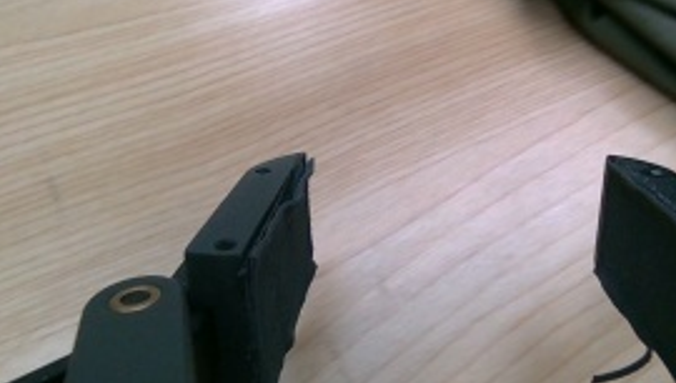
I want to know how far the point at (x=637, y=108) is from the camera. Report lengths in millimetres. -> roughly 145mm
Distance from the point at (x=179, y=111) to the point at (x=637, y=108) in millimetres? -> roughly 128mm
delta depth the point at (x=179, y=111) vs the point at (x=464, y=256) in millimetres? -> roughly 22mm
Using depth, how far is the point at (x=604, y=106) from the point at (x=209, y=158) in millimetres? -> roughly 110mm
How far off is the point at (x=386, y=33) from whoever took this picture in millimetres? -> roughly 161mm
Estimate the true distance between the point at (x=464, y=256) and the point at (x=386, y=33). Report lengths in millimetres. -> roughly 72mm
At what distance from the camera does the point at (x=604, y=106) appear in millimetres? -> roughly 146mm
